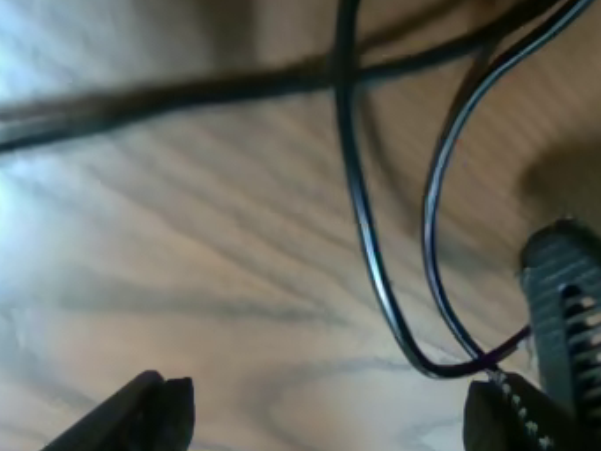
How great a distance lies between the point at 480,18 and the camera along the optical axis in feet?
0.44

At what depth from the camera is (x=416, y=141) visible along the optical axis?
0.15 metres

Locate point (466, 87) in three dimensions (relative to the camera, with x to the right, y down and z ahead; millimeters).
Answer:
(43, -36, 146)

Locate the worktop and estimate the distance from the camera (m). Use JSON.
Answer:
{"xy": [27, 291], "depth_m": 0.149}

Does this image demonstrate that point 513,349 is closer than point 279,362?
No

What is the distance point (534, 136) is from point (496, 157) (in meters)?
0.01

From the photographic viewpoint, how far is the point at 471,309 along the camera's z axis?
0.706ft

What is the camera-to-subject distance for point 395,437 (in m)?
0.27

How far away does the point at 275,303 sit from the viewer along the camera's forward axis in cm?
18.0

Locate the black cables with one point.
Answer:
(365, 238)

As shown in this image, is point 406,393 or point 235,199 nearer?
point 235,199

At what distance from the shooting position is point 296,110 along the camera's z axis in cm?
13.6

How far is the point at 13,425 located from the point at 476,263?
157 mm

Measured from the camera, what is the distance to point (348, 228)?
0.550 ft

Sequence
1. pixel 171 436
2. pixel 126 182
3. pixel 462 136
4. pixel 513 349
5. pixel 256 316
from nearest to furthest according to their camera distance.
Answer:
pixel 171 436 → pixel 126 182 → pixel 462 136 → pixel 256 316 → pixel 513 349

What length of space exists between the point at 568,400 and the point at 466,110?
8.5 cm

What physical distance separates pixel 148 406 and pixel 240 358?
106mm

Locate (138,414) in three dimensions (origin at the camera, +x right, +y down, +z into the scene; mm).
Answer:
(-23, 27, 83)

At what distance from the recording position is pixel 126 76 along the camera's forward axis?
0.12 m
